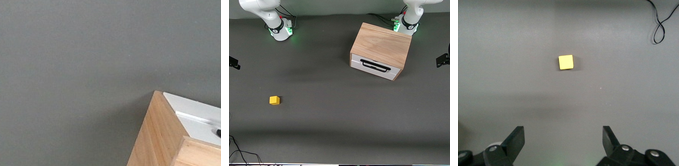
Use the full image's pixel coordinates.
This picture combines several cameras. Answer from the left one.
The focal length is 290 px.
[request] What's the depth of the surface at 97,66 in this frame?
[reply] 56 cm
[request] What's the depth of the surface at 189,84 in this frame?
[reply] 57 cm
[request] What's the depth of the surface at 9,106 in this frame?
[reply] 58 cm
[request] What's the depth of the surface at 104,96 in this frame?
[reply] 58 cm
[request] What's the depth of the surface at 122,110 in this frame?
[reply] 59 cm
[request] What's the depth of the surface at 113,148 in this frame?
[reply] 61 cm
